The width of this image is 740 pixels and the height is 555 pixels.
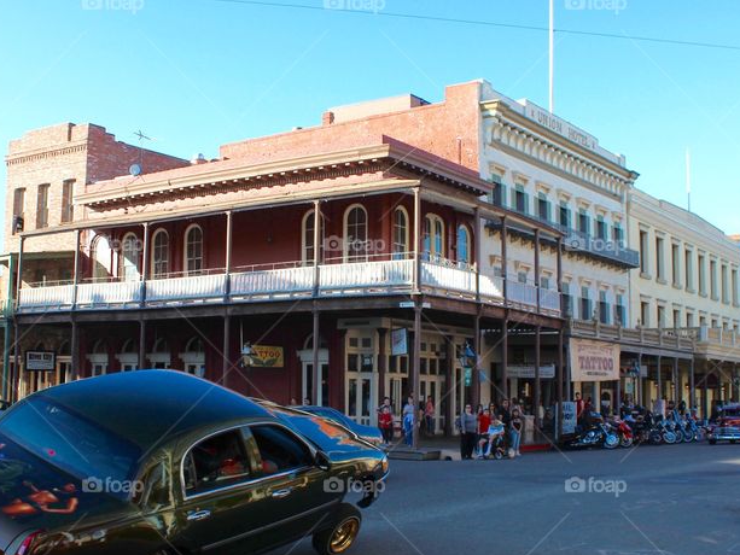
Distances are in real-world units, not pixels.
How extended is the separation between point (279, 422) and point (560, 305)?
26547 mm

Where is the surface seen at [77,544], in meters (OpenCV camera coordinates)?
(-1.84, 1.69, 5.92)

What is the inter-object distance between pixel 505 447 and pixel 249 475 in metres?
19.4

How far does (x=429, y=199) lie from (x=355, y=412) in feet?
24.6

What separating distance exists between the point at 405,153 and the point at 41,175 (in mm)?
19834

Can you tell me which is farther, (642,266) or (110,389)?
(642,266)

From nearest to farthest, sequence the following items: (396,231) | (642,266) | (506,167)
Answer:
(396,231)
(506,167)
(642,266)

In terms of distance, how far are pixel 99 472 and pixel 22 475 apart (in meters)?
0.54

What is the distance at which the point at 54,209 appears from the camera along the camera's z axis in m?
40.9

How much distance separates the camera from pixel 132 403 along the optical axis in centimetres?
728

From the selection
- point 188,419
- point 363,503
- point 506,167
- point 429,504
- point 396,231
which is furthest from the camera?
point 506,167

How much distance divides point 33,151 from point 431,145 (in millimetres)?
18362

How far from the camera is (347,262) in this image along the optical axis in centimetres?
3033

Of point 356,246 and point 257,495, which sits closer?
point 257,495

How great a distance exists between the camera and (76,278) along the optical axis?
32423mm

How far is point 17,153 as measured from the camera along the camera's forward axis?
42350mm

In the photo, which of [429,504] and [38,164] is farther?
[38,164]

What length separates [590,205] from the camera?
42.6 metres

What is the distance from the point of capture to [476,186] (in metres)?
32.2

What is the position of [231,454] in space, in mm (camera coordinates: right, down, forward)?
(-1086, 1383, 7403)

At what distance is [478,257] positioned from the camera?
107 feet

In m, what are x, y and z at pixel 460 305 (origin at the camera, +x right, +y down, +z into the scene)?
(2.59, 0.81, 27.41)

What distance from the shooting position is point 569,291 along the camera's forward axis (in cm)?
4031
